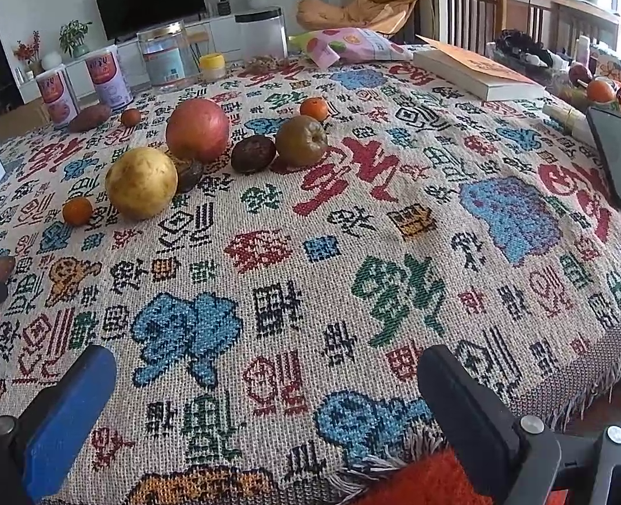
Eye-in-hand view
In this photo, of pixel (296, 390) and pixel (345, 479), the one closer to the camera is pixel (345, 479).
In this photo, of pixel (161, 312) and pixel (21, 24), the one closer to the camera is pixel (161, 312).
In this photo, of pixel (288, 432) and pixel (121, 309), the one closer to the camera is pixel (288, 432).
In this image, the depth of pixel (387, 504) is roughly 11.7 centimeters.
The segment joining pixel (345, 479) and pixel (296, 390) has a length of 5.5 centimeters.
